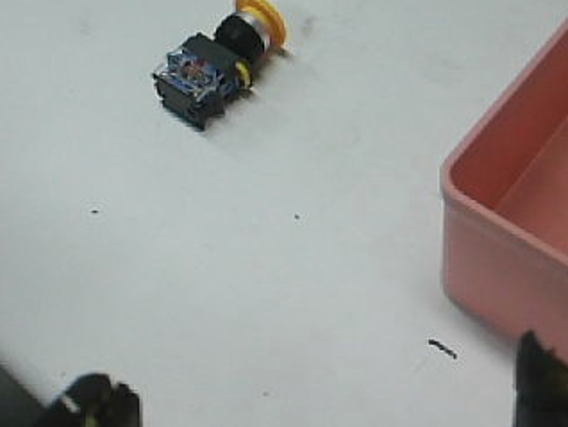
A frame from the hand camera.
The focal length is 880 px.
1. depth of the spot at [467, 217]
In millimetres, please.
352 mm
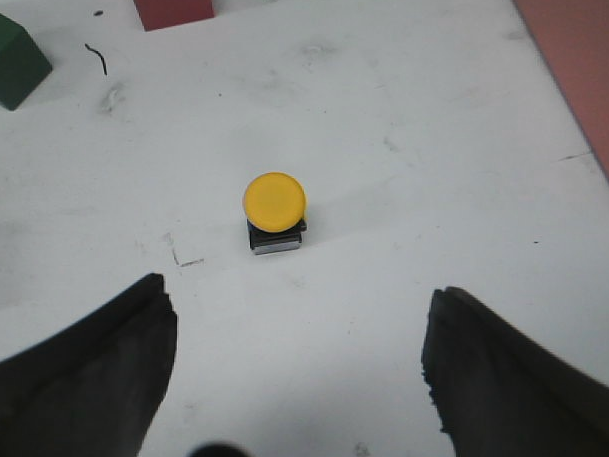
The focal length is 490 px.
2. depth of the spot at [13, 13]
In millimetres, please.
408 mm
